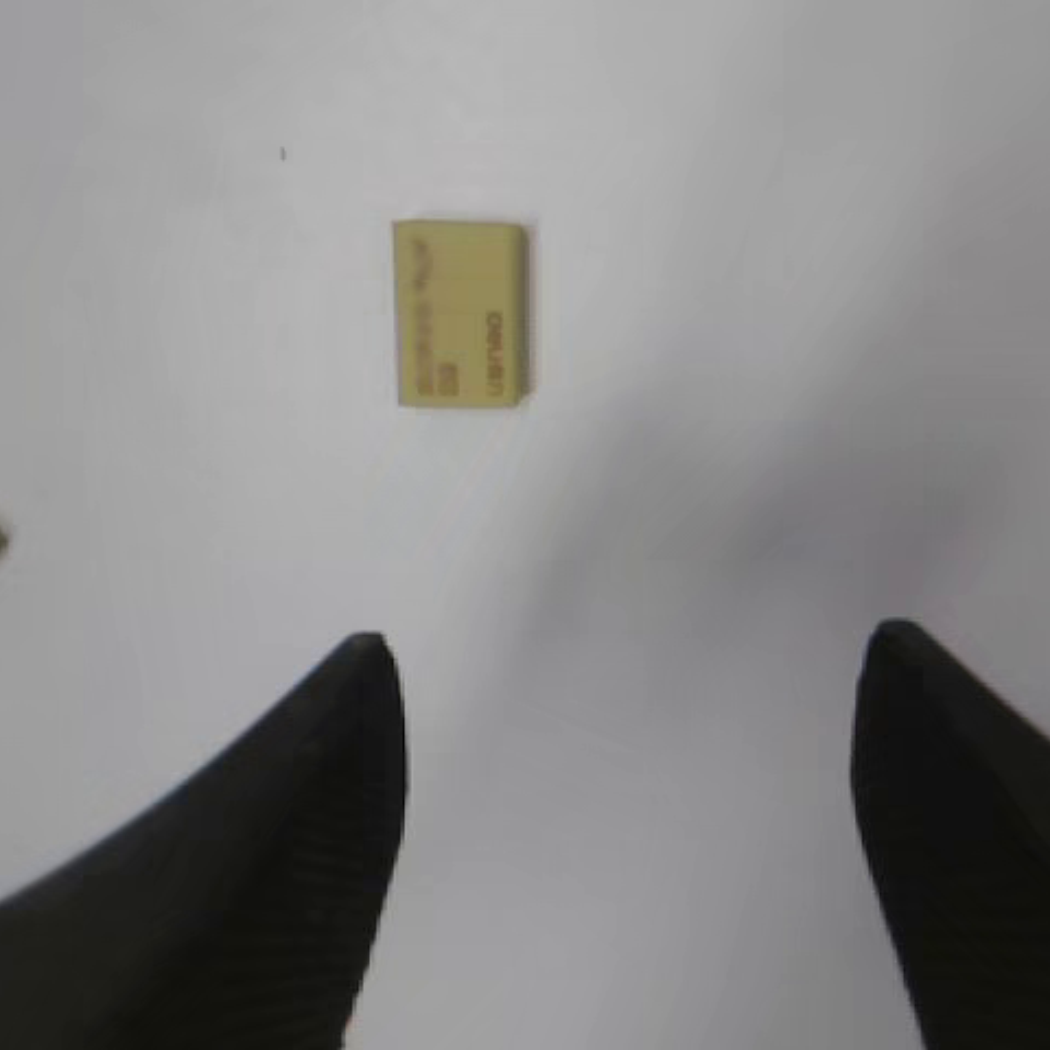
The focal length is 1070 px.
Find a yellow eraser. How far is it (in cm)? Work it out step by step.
Location: (460, 272)
Endpoints: (460, 224), (460, 405)
Span in the image = 405 - 224 = 181 px
Actual span ~ 3.1 cm
Distance = focal length * actual span / span in the image = 1070 * 3.1 / 181 = 18.3 cm
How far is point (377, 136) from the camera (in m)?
0.187
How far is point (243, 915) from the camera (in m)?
0.074
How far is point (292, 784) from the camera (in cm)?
8.6
